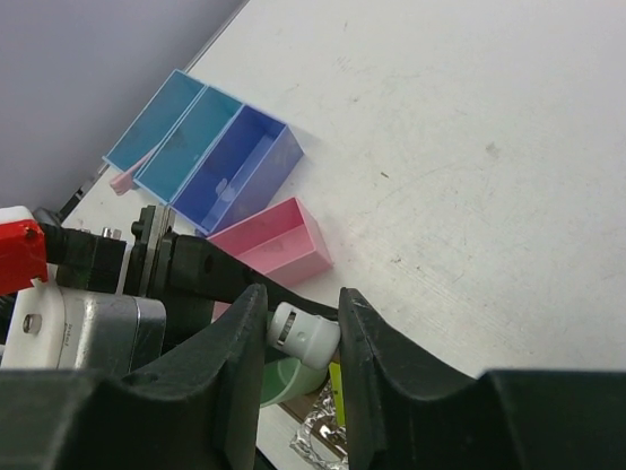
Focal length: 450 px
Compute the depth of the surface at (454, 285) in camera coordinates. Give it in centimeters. 49.1
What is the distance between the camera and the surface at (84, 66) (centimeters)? 66.0
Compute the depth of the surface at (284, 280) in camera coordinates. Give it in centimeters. 52.1
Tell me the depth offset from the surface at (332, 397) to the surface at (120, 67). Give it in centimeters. 31.6
